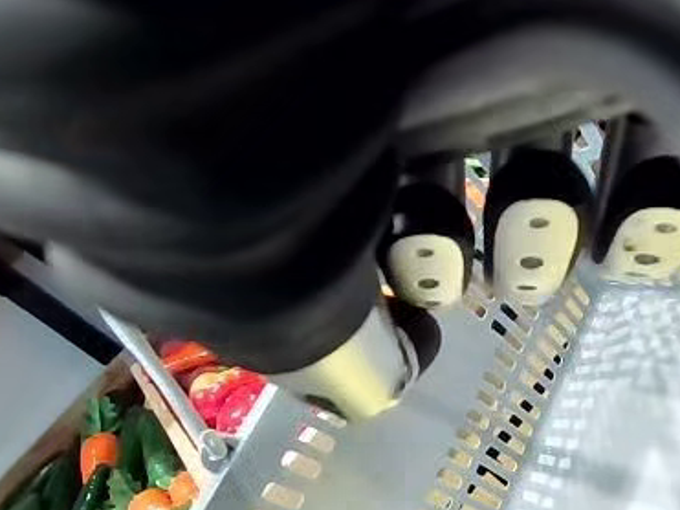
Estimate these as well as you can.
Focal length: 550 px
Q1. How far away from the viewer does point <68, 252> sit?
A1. 0.069 m

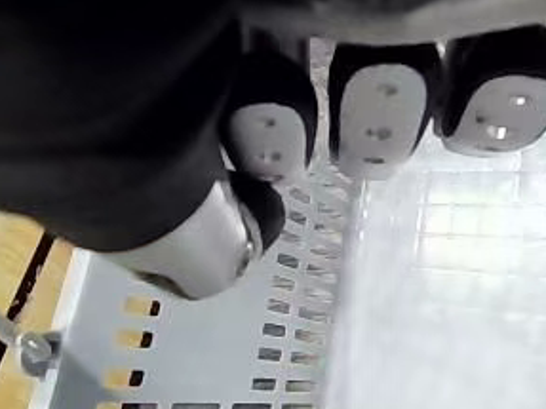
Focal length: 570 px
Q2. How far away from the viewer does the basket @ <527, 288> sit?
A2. 0.308 m

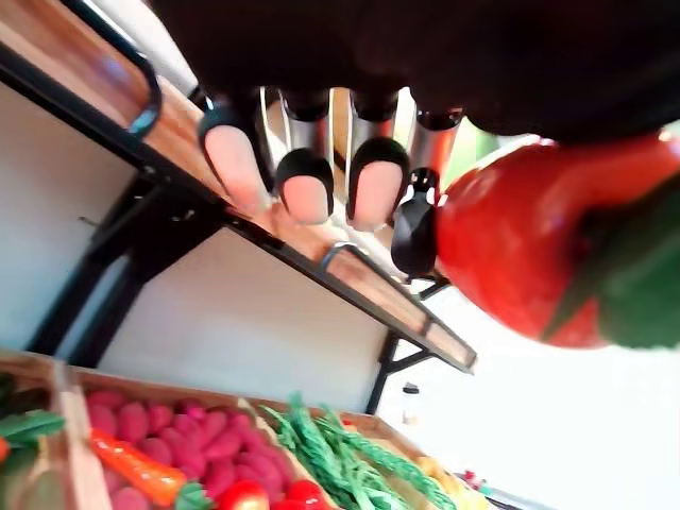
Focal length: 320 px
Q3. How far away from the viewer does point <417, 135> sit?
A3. 0.114 m

